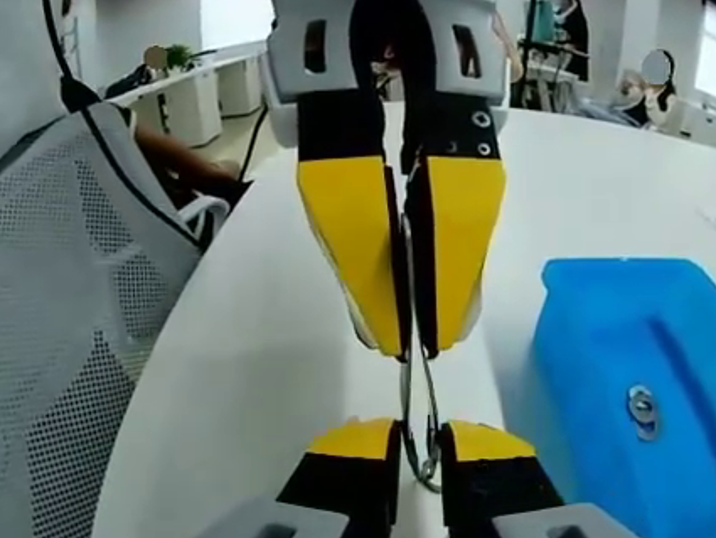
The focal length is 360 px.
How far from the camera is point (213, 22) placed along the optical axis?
11.834ft

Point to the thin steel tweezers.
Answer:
(405, 397)

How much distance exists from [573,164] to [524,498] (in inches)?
19.18

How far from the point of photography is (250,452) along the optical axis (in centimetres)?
15.1

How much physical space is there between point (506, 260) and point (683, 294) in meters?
0.14

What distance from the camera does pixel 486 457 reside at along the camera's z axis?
0.08m

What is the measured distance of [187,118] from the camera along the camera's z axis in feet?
9.60

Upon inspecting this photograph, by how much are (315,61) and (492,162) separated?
2.36 inches

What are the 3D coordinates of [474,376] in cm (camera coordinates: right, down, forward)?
(6.0, 5.8, 17.7)

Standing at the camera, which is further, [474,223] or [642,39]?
[642,39]

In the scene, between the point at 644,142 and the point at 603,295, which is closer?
the point at 603,295

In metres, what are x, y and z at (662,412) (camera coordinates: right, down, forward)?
(0.163, 0.083, 0.131)

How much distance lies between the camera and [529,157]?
1.425ft

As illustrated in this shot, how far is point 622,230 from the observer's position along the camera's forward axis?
0.915 ft

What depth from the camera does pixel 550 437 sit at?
0.14 metres

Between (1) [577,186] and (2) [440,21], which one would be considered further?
(1) [577,186]

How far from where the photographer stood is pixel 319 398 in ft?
0.57

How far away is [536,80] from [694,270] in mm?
2245
